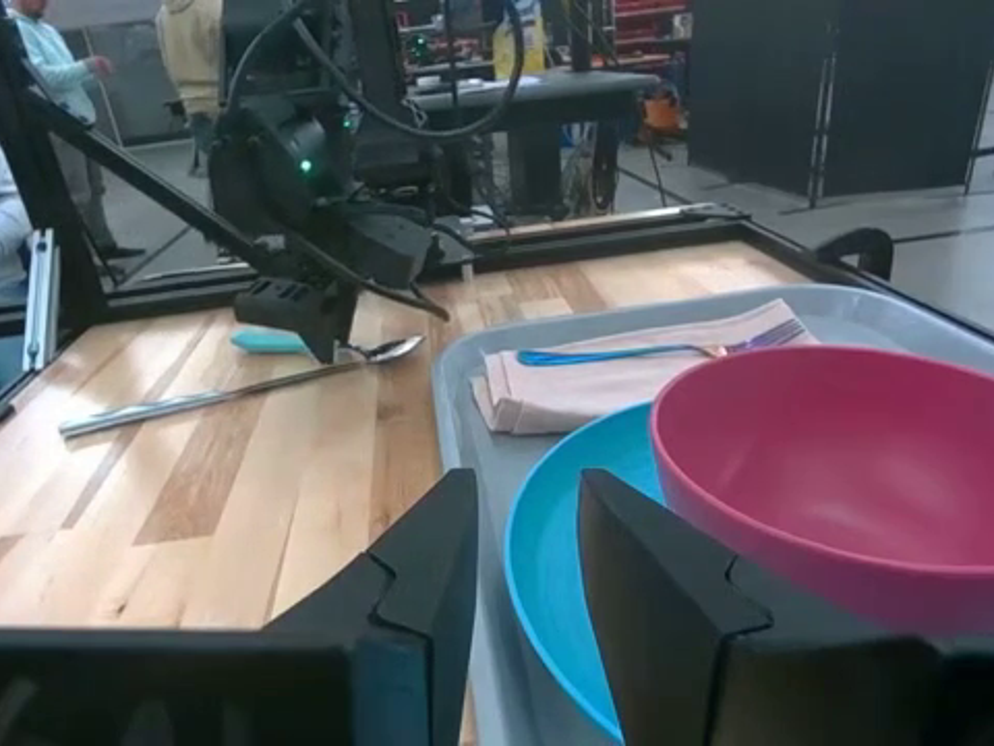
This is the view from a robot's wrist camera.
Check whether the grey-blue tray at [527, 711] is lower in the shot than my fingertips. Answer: Yes.
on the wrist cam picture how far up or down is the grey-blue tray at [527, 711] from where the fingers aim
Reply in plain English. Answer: I'd say 14 cm down.
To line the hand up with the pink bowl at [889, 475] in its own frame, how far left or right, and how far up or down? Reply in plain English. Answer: The gripper should go 18 cm right and 9 cm down.
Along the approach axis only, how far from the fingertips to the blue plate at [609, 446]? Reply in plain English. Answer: Roughly 23 cm.
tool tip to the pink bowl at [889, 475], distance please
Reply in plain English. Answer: About 26 cm from the pink bowl at [889, 475].
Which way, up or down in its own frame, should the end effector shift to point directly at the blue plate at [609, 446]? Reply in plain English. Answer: It's down.
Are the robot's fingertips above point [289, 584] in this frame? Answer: Yes.
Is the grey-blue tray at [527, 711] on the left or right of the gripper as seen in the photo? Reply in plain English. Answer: That's right.
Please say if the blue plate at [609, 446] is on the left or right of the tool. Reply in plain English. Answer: For the blue plate at [609, 446], it's right.
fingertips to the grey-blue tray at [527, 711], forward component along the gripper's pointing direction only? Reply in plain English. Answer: Close to 9 cm.
